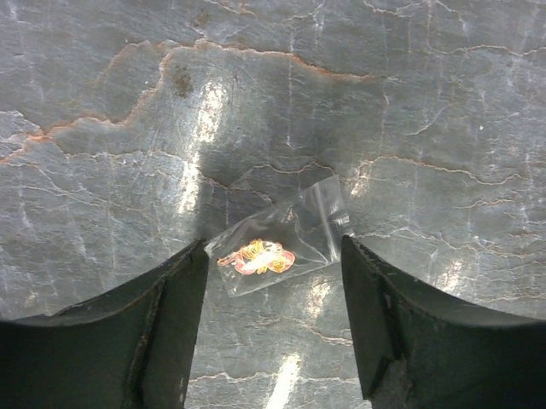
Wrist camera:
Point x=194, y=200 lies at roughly 14.7 centimeters from the camera.
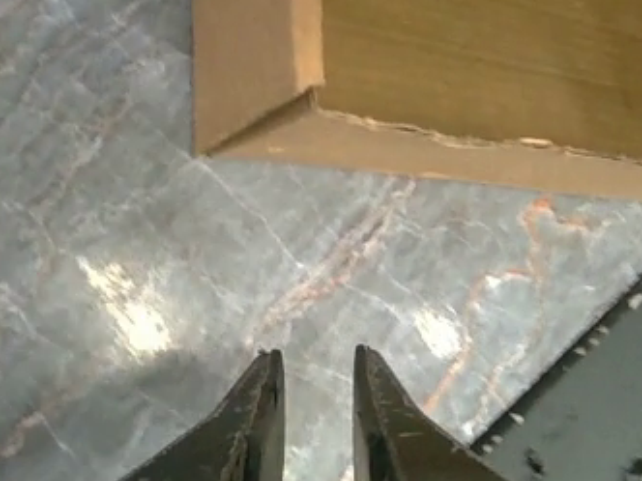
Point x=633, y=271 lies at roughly 24.0 centimeters from the camera.
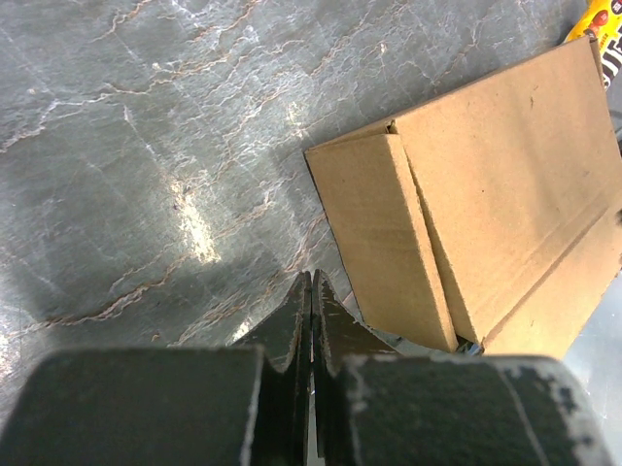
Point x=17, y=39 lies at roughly 10.8 centimeters from the camera.
